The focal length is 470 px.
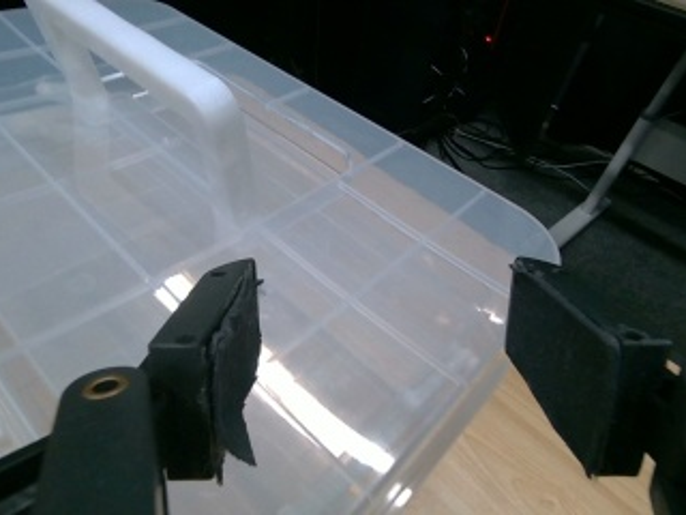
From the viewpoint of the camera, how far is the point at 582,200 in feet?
5.422

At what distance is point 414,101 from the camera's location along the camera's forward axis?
161.2 centimetres

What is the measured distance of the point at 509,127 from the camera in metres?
1.799

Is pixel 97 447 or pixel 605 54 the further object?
pixel 605 54

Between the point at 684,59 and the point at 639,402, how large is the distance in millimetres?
1530

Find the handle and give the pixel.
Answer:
[179, 78]

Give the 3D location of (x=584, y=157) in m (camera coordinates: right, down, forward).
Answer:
(0.957, -0.396, 1.836)

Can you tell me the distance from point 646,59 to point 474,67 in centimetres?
57.1

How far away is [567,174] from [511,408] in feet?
5.380

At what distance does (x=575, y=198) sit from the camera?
1662 millimetres

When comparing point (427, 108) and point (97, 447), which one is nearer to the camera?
point (97, 447)

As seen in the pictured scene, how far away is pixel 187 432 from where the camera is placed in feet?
0.225

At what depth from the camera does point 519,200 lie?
5.284 ft

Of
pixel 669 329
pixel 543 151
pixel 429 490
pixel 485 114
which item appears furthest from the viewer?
pixel 485 114

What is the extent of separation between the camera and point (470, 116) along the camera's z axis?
1945 millimetres

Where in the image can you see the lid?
[213,247]

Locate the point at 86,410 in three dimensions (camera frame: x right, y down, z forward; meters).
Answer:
(-0.033, 0.020, 0.059)

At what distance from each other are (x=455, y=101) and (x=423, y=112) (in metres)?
0.215

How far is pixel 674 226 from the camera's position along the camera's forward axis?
5.303 feet
